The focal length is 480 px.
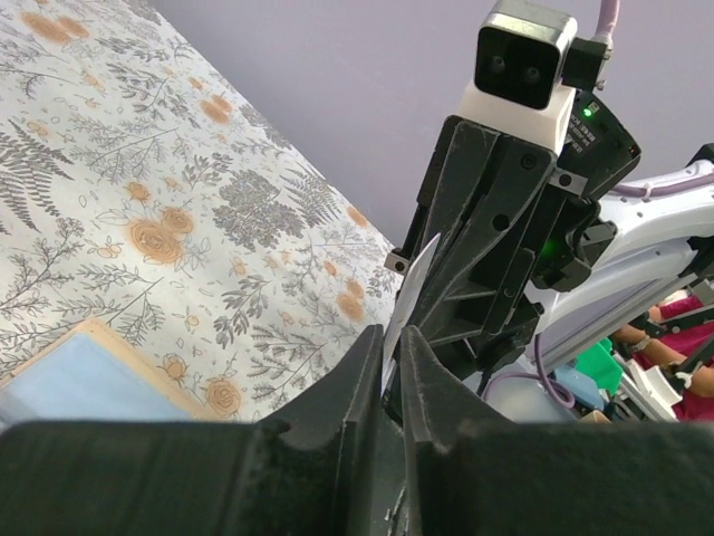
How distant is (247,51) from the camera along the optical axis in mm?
750

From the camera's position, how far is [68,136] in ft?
1.359

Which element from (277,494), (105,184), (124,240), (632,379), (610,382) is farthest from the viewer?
(632,379)

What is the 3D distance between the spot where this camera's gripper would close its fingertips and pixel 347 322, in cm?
37.5

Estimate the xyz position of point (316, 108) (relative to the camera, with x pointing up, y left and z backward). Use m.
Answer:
(0.249, 0.062, -0.762)

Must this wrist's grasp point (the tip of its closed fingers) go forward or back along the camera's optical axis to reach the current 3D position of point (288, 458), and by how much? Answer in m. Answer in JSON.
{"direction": "back", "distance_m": 0.116}

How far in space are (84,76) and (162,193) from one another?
0.149 meters

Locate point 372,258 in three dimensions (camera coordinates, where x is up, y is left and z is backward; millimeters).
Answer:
(13, -23, -670)

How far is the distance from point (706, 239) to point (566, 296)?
16.2 cm

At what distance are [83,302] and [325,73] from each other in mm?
541

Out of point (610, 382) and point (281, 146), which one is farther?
point (610, 382)

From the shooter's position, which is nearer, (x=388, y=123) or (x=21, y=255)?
(x=21, y=255)

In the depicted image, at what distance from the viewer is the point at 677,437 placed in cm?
3.1

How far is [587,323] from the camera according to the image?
79.6 cm

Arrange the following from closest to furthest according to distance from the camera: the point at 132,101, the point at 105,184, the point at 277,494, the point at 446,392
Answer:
the point at 277,494 < the point at 446,392 < the point at 105,184 < the point at 132,101

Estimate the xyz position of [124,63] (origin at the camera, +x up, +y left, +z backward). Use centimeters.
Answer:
(22.5, 25.5, -55.1)

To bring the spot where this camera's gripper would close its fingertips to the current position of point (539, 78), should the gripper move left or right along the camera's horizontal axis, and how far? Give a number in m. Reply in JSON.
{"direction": "right", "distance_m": 0.078}

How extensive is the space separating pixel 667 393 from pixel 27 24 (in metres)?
1.549

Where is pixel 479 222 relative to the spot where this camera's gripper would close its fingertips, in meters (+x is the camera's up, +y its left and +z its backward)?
(0.042, -0.047, -0.075)

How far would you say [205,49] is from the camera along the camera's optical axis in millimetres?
759

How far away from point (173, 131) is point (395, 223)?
15.27 inches

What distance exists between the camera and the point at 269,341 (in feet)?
1.370

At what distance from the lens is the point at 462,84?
70.5 centimetres

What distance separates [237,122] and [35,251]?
1.250 ft

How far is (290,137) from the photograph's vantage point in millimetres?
783

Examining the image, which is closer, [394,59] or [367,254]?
[367,254]

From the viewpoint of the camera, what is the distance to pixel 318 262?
0.560 m
